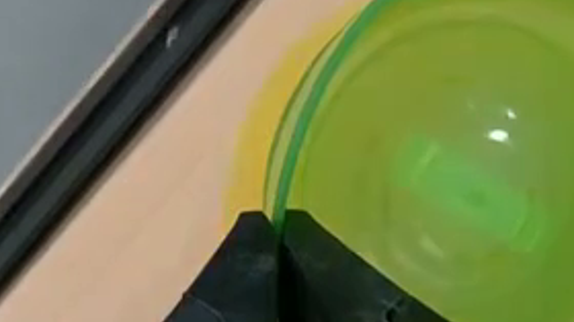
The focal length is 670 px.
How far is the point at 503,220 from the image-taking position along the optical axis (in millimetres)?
160

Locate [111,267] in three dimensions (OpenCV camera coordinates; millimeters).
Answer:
(-55, 33, 204)

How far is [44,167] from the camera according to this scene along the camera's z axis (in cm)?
23.2

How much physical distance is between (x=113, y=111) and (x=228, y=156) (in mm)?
53

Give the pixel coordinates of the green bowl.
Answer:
(564, 130)

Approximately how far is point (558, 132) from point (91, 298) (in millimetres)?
140

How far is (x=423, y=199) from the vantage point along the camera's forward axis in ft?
0.522

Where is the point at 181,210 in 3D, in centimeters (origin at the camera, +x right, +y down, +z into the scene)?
(-3.3, 1.5, 20.3)

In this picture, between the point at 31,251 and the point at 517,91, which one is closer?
the point at 517,91

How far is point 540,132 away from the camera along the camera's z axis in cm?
15.6

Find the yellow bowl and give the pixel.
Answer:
(288, 130)

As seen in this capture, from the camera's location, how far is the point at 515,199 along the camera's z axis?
0.523 feet

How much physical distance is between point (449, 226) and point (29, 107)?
1.104 m

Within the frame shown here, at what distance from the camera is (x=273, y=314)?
0.242 ft

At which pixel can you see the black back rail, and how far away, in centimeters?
(152, 97), 22.4 centimeters

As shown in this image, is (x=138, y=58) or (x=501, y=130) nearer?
(x=501, y=130)

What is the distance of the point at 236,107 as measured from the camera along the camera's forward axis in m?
0.203

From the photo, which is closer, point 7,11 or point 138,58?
point 138,58

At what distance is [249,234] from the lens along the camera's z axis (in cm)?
9.8
